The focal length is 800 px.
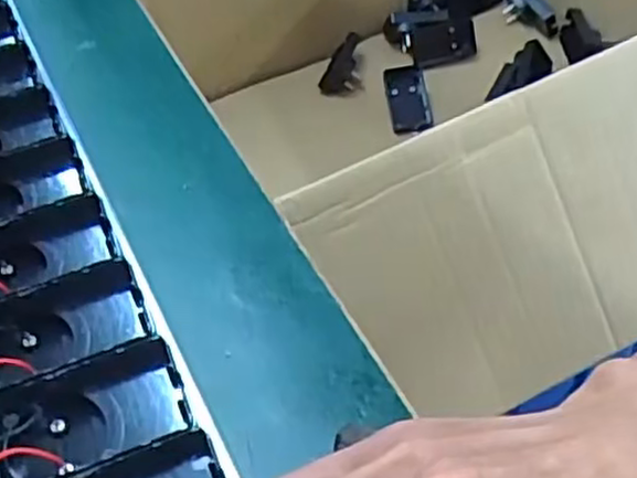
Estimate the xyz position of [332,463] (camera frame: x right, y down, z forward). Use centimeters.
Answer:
(0.4, 6.8, 24.2)

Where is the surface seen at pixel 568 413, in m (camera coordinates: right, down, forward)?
(0.075, 0.053, 0.247)

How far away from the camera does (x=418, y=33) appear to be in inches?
36.75

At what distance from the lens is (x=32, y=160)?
0.37 m

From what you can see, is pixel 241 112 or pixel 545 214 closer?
pixel 545 214

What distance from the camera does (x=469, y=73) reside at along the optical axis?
0.92 metres

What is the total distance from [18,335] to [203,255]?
0.407 ft

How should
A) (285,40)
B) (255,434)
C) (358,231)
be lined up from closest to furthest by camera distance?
(255,434) < (358,231) < (285,40)

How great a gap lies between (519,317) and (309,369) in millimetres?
213

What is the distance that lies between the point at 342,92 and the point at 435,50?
0.12 m

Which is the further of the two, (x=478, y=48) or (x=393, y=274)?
(x=478, y=48)

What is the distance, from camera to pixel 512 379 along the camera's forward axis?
537mm

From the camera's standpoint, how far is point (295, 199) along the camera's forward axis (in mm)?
487

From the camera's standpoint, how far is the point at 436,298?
0.53 m

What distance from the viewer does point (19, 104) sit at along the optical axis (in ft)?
1.29

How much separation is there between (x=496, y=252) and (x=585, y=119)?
10.7 cm

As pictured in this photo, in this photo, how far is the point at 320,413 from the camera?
1.195 feet

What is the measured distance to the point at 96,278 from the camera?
323 mm

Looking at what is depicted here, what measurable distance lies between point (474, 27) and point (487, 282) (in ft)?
1.62

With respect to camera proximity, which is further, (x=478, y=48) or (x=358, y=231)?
(x=478, y=48)

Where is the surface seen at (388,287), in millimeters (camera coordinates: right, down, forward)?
(44, 31, 514)

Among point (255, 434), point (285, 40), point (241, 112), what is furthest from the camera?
point (285, 40)

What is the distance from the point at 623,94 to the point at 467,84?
36.4 cm
